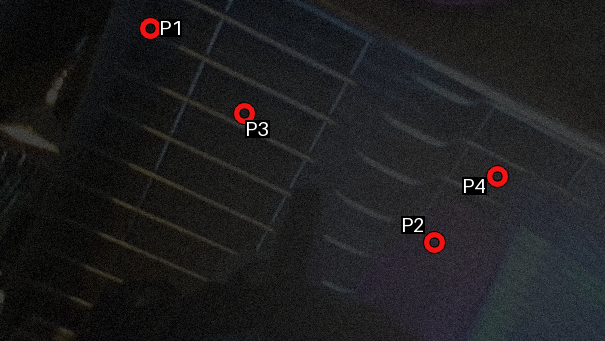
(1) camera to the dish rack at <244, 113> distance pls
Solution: 42.8 centimetres.
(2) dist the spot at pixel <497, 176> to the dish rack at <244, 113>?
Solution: 17.3 centimetres.
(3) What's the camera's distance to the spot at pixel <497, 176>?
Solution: 42.2 centimetres.
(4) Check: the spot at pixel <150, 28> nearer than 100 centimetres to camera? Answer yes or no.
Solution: Yes.
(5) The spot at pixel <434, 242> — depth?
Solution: 39.2 centimetres.
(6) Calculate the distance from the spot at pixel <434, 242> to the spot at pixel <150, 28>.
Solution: 21.8 centimetres.
